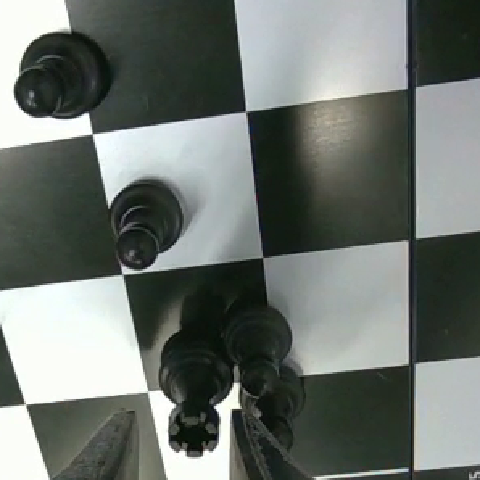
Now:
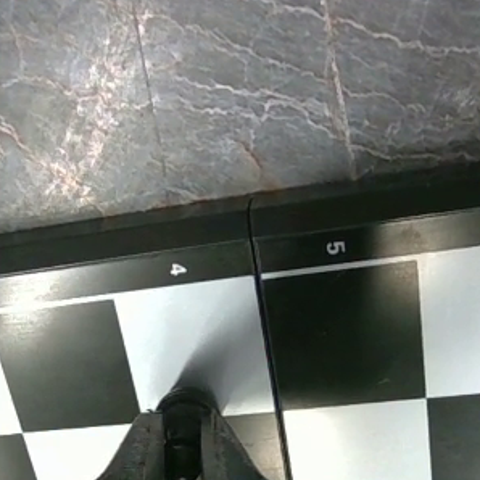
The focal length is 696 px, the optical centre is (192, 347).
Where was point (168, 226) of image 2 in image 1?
out of view
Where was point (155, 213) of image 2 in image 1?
out of view
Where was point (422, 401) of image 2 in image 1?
moved
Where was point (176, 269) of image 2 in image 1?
out of view
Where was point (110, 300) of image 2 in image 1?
out of view
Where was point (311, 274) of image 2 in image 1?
out of view
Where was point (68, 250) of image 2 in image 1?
out of view
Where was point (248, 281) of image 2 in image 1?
out of view
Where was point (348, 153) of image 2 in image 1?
out of view
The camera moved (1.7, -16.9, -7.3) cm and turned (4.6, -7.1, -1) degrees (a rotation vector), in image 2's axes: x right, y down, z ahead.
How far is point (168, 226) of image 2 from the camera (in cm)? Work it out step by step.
In image 1: out of view, so can't triangulate
Depth: about 14.9 cm
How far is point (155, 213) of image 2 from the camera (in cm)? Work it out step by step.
In image 1: out of view, so can't triangulate
Depth: about 15.6 cm
